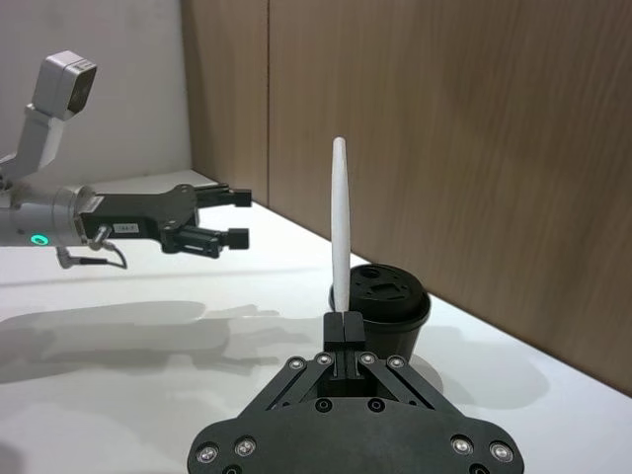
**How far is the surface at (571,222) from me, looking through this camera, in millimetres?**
It's 376 millimetres away.

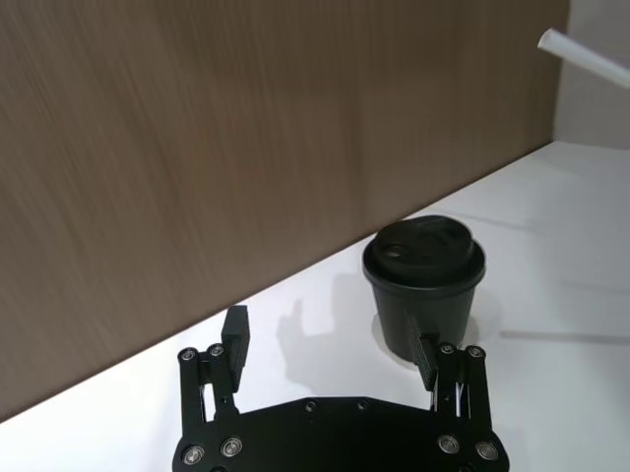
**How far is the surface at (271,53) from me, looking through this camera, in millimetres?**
It's 349 millimetres away.

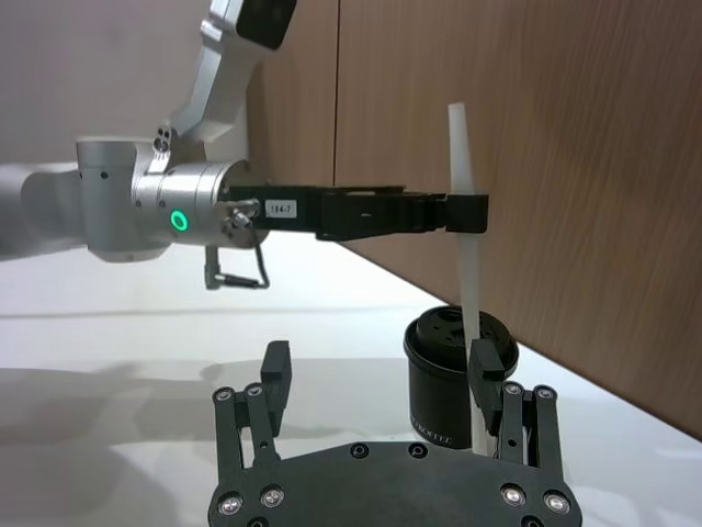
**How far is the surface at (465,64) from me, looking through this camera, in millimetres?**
It's 496 millimetres away.

